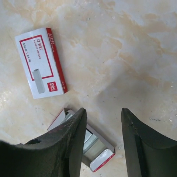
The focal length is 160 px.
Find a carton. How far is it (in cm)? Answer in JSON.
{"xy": [41, 62], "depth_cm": 16.3}
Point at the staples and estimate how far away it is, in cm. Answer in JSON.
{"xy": [88, 137], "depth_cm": 17.5}
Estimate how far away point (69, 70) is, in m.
0.172
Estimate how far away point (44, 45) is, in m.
0.157
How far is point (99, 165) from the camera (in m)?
0.180
